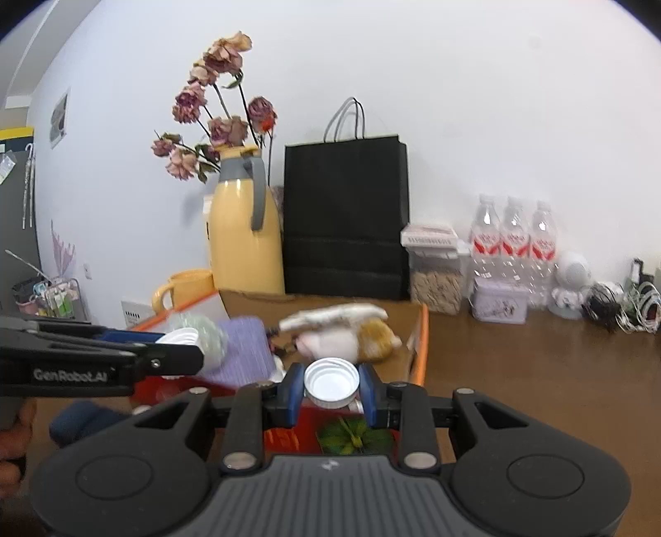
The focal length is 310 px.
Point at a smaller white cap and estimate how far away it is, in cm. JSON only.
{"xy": [331, 380], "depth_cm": 12.4}
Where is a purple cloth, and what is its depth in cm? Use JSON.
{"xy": [244, 351], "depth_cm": 32.5}
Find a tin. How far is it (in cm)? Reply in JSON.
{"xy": [500, 306], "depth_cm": 48.9}
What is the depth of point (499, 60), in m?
0.439
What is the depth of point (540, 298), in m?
0.537
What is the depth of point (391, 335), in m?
0.369
